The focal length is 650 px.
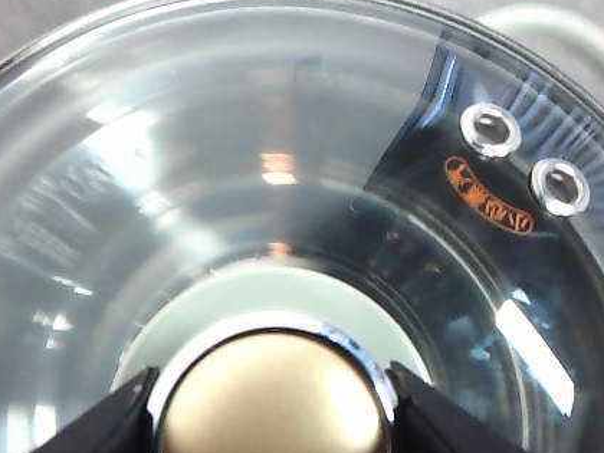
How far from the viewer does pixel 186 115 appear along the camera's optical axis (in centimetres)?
17.7

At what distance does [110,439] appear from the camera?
95 millimetres

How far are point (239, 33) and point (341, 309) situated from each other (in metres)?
0.085

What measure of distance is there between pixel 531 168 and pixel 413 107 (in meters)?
0.035

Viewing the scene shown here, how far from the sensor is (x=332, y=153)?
0.184 m

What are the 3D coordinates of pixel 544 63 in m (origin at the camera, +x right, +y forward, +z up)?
(0.063, 0.178, 0.043)

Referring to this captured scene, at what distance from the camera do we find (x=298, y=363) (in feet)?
0.347

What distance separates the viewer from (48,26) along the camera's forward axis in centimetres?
34.4

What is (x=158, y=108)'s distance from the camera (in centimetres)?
17.4

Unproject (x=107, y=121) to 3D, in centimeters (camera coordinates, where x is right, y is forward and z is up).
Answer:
(-5.1, 17.1, 2.8)

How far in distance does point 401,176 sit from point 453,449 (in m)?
0.102

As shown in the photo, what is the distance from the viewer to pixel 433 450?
0.320 ft

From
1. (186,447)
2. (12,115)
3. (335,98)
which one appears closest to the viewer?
(186,447)

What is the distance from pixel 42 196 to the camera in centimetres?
16.8

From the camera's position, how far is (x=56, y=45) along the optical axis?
0.159 metres

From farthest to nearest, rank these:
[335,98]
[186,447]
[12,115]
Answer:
[335,98], [12,115], [186,447]

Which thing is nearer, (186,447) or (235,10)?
(186,447)

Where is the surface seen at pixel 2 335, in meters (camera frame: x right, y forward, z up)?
(-0.079, 0.168, -0.029)

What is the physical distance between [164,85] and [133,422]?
0.323 feet

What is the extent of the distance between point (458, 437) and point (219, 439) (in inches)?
1.44

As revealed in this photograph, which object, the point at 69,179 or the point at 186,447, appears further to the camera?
the point at 69,179

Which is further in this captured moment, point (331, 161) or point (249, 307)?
point (331, 161)

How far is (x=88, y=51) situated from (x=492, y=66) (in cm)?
10.4
